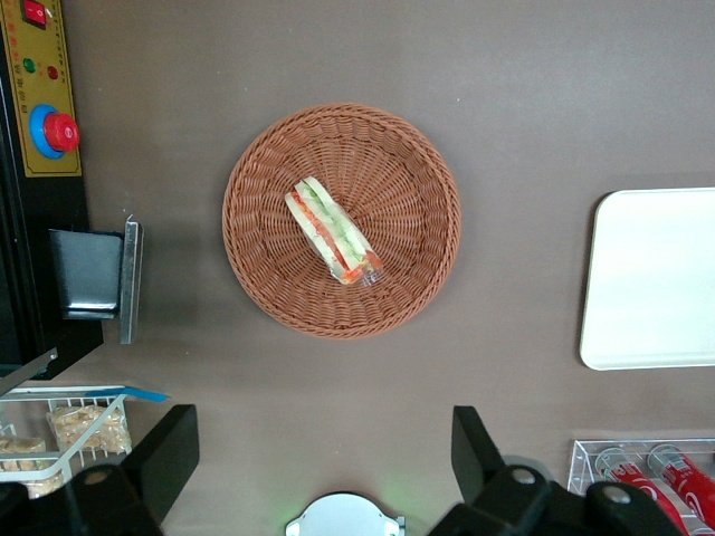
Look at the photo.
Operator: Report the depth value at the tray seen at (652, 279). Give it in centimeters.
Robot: About 61.2cm from the camera.
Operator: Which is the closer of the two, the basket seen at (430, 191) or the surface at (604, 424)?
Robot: Should be the basket seen at (430, 191).
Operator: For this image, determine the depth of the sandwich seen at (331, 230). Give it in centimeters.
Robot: The camera is 49.5cm from the sandwich seen at (331, 230).
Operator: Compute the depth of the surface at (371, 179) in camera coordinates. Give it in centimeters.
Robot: Its depth is about 55.5cm.
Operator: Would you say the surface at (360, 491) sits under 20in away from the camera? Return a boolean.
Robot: False
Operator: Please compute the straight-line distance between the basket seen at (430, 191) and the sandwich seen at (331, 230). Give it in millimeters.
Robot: Straight line: 142mm.
